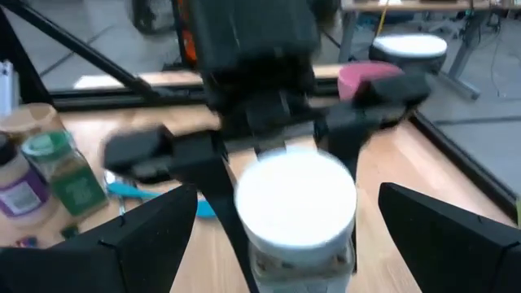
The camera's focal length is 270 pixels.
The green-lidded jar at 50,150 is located 281 mm from the end effector's fingertips.
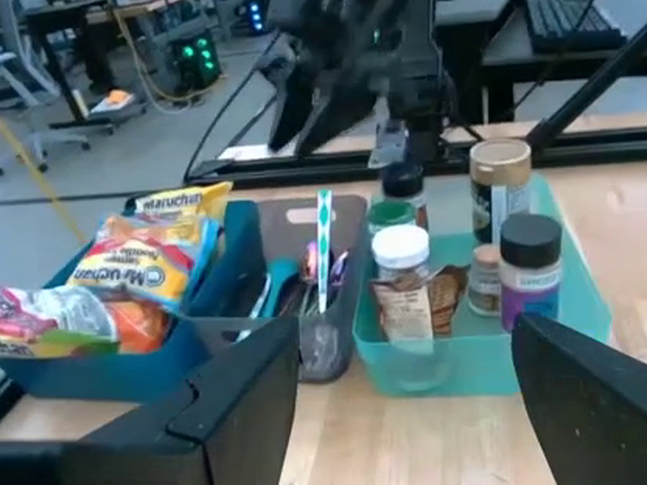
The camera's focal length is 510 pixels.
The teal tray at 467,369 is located 279 mm from the end effector's fingertips.
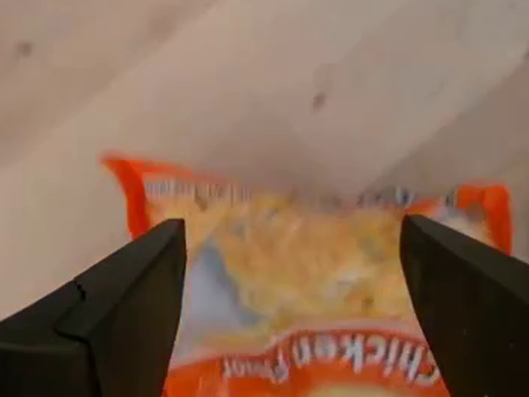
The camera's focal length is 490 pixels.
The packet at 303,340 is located 44 mm from the end effector's fingertips.
